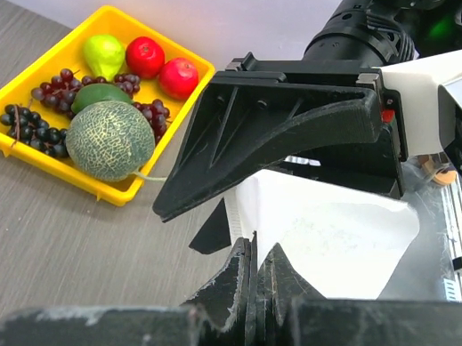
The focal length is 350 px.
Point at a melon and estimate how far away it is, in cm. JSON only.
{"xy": [109, 138], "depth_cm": 46.8}
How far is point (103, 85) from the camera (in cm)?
56.0
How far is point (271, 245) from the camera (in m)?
0.14
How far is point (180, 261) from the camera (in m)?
0.58
